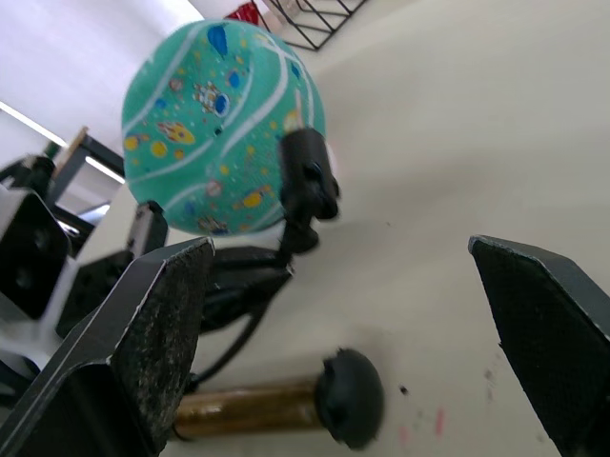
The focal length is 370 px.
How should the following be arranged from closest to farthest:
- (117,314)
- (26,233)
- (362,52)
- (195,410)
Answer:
(117,314) < (26,233) < (195,410) < (362,52)

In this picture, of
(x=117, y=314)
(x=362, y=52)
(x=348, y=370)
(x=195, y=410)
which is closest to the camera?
(x=117, y=314)

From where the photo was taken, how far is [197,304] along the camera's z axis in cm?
8.9

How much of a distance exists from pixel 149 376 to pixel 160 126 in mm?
262

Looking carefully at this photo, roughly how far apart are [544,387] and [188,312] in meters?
0.074

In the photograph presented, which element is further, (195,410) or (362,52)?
(362,52)

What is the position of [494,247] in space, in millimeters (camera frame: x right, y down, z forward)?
(46, 5, 92)

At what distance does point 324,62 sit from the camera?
17.52 inches

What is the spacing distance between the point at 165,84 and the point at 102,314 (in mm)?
252

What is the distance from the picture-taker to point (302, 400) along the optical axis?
0.196 meters

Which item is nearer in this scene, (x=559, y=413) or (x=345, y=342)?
(x=559, y=413)

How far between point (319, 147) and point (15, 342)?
0.493ft

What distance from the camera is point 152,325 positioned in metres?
0.066

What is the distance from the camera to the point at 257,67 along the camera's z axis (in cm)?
25.3

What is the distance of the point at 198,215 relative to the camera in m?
0.282

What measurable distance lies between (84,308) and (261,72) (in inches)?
7.05

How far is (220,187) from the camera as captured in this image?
270 millimetres

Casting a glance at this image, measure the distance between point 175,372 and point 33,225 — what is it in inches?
4.66

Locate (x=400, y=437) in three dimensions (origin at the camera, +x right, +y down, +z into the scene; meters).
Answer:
(0.045, 0.099, 0.175)

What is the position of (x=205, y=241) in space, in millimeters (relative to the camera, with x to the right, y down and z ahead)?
(-26, 4, 98)

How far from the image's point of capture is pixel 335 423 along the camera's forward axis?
0.583ft

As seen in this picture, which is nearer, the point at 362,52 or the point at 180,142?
the point at 180,142

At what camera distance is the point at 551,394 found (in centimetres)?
7.1
